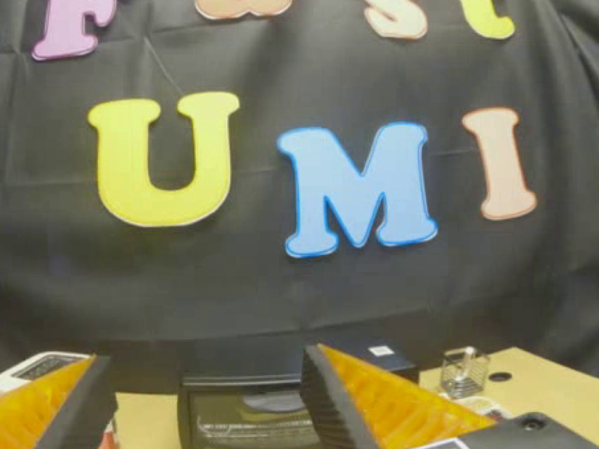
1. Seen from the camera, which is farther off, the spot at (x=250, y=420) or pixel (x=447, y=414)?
the spot at (x=250, y=420)
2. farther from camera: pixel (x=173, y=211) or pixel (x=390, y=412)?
pixel (x=173, y=211)
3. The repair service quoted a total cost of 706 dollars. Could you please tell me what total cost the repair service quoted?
706 dollars.
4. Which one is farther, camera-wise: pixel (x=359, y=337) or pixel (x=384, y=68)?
pixel (x=384, y=68)
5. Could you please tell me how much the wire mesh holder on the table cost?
I'm sorry, but I can't tell its price from the photo.
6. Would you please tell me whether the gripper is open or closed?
The gripper is open, with a clear gap between its fingers.
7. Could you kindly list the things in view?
Colourful letters, black fabric, a light wood-coloured table, a mesh holder, dark boxy objects, a partly visible white object and gripper fingers.
